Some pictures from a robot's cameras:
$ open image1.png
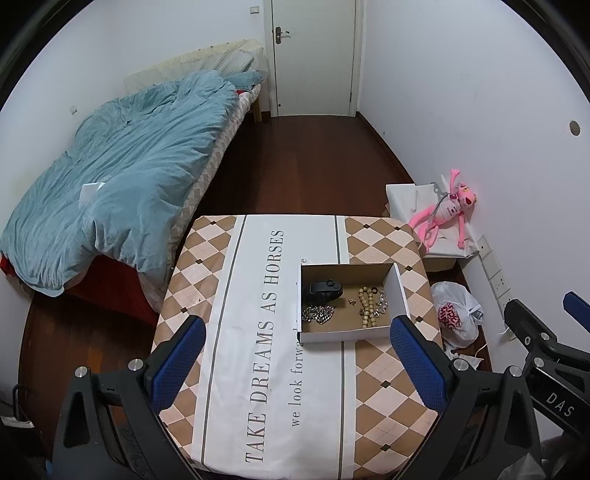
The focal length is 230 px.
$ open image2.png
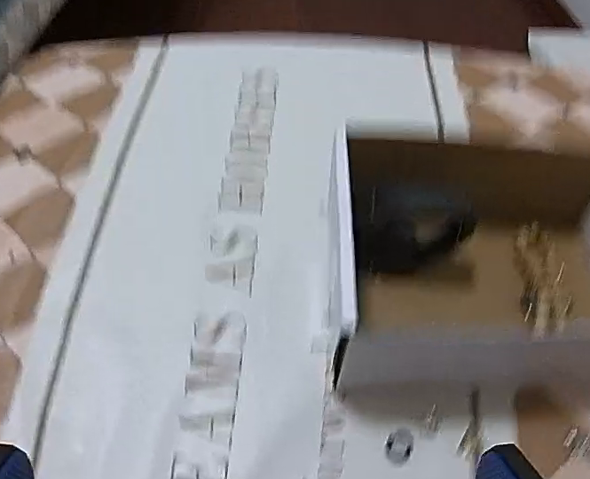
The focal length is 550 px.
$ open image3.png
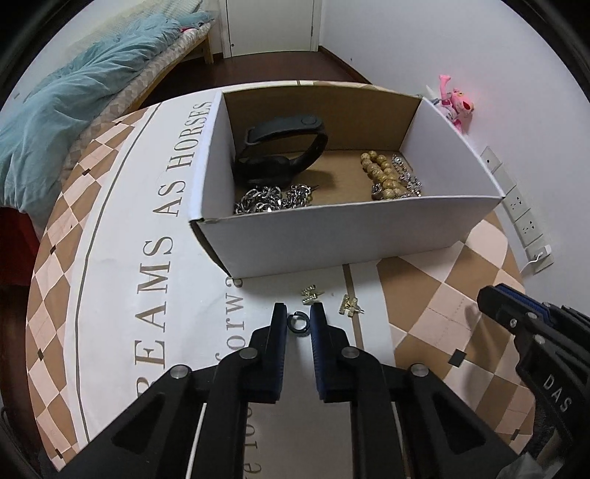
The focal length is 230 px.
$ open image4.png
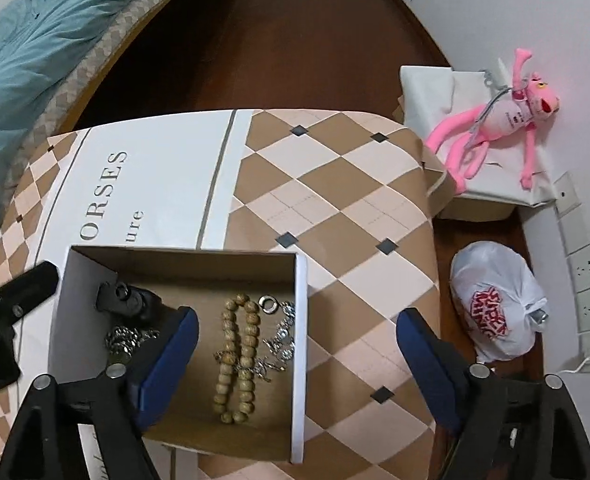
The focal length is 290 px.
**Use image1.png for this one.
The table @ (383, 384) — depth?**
32.0 cm

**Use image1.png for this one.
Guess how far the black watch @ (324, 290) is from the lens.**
37.9 cm

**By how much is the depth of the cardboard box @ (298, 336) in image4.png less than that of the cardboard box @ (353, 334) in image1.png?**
18.9 cm

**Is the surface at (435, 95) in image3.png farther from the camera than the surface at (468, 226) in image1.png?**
no

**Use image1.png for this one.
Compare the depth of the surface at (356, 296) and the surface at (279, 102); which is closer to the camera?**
the surface at (356, 296)

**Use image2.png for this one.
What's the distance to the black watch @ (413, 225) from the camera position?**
28.5 cm

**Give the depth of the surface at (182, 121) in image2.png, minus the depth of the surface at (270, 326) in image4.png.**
18.0 cm

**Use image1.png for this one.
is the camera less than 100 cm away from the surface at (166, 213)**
yes

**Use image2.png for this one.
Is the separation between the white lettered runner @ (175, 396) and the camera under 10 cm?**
no

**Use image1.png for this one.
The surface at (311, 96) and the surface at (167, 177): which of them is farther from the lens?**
the surface at (311, 96)

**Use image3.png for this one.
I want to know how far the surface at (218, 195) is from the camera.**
11.5 cm

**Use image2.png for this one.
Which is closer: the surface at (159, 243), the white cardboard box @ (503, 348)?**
the white cardboard box @ (503, 348)

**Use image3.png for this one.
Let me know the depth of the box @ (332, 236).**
10.9 cm

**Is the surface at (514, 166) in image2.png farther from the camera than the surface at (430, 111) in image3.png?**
yes

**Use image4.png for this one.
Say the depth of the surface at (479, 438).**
4.4 cm

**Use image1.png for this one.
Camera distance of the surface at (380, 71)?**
133.8 cm

